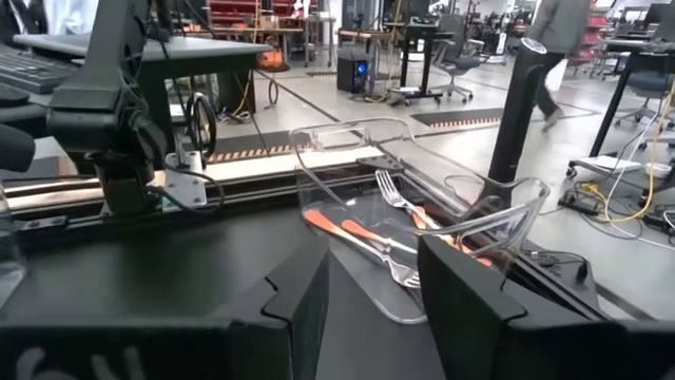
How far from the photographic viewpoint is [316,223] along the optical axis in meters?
0.414

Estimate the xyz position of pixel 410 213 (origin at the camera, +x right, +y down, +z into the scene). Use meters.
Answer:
(0.087, 0.030, 0.439)

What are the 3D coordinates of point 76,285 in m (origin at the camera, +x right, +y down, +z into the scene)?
(-0.251, 0.089, 0.319)

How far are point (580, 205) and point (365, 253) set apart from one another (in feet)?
7.975

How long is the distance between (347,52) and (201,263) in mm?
4614

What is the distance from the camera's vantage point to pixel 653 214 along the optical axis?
2.106 meters

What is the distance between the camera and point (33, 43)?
95.9cm

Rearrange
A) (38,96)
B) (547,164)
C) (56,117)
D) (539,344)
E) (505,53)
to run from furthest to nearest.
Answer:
(505,53) > (547,164) > (38,96) > (56,117) > (539,344)

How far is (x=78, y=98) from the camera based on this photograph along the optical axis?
0.325 meters

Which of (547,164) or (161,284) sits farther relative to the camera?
(547,164)

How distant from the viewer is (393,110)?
418.9 cm

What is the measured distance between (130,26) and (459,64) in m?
4.793

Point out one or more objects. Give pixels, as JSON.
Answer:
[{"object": "clear tray", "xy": [422, 222]}]

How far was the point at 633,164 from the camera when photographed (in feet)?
7.894

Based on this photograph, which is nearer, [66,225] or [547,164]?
[66,225]

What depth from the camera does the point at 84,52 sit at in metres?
0.847

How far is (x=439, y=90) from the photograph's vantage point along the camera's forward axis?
15.440 feet
